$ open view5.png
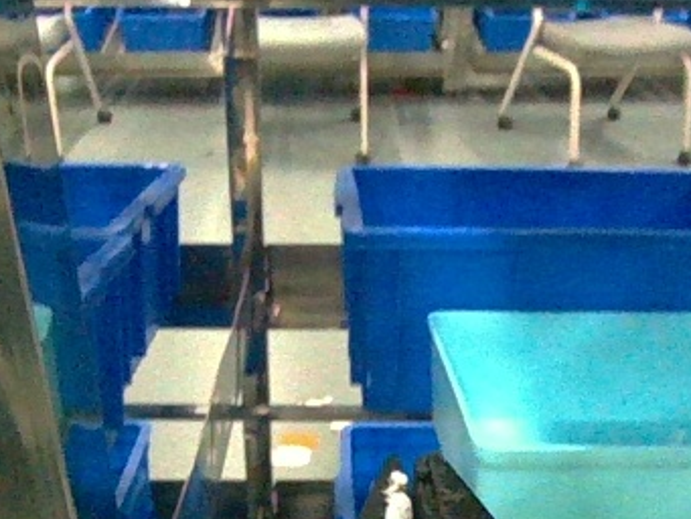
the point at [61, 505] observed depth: 0.218 m.
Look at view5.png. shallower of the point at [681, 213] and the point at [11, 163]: The point at [11, 163].
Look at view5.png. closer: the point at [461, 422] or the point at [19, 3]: The point at [19, 3].
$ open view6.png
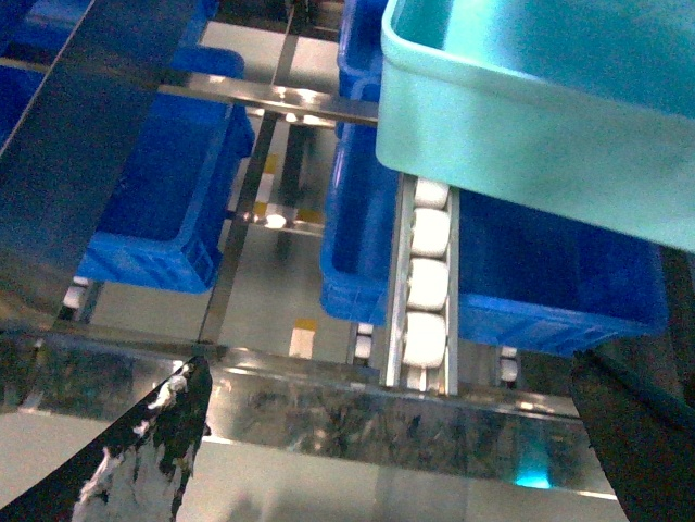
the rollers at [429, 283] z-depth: 0.265 m.
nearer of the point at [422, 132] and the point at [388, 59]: The point at [388, 59].
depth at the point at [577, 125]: 0.210 m.
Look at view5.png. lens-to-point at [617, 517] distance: 0.492 m.
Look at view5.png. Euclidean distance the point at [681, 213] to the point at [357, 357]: 0.545 m.
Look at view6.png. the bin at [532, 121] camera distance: 0.216 m.
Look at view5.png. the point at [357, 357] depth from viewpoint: 0.741 m.
